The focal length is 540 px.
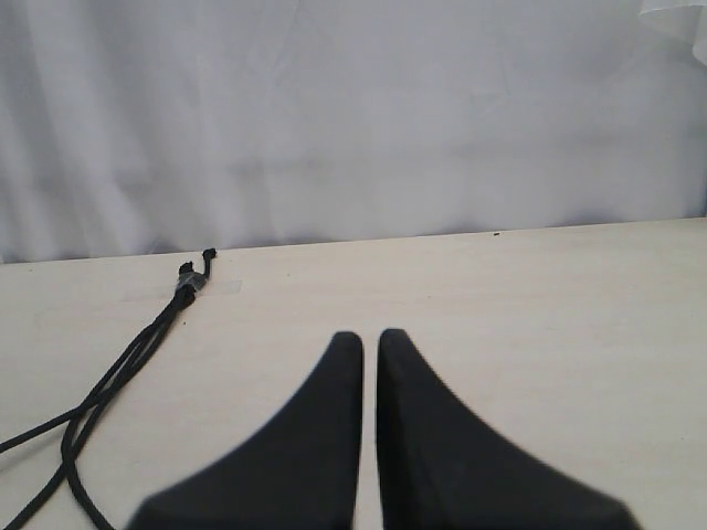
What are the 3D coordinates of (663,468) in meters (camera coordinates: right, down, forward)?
(0.204, 0.147, 0.360)

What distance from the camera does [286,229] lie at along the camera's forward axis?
29.95 inches

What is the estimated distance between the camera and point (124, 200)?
2.468 ft

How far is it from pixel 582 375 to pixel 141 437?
358 millimetres

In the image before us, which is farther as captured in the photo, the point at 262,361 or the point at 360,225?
the point at 360,225

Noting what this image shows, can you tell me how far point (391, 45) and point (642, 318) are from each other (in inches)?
15.75

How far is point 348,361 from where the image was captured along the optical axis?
0.098 meters

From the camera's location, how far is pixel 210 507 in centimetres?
5.3

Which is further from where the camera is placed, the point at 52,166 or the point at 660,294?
the point at 52,166

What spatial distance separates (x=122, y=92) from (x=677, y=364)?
2.194 feet

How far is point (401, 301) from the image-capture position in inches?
23.20

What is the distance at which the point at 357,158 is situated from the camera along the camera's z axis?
0.709 metres

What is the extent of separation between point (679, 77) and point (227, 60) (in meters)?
0.535

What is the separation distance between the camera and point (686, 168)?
2.261 feet

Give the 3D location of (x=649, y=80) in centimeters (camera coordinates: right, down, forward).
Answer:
(34.7, -19.3, 64.4)

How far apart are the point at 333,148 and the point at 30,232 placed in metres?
0.452

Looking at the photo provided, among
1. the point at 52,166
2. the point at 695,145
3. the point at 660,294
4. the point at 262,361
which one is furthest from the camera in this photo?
the point at 52,166

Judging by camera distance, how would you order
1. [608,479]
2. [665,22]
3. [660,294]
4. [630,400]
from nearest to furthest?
[608,479]
[630,400]
[660,294]
[665,22]

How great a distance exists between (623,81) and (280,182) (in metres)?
0.438

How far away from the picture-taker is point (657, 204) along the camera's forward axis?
71.3 cm

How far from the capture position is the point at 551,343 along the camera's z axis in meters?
0.495

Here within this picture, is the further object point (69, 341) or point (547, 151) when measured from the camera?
point (547, 151)

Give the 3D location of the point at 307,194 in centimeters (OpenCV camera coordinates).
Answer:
(-6.1, -6.7, 73.6)
